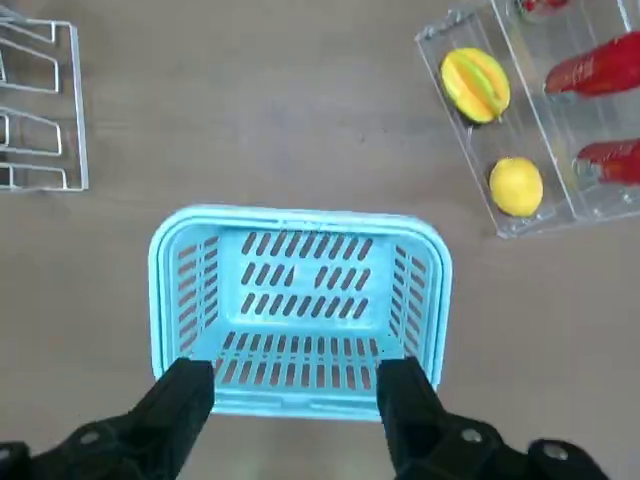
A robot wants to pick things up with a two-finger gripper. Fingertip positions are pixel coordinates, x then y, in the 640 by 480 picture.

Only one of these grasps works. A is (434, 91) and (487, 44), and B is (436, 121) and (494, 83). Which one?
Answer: A

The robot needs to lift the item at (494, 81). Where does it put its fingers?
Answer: [[447, 107], [501, 61]]

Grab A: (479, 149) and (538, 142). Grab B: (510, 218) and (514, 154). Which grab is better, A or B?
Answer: B

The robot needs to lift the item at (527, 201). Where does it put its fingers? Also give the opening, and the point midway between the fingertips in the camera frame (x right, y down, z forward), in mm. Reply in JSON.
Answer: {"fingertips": [[508, 218], [517, 154]], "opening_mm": 89, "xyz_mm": [266, -80, 537]}

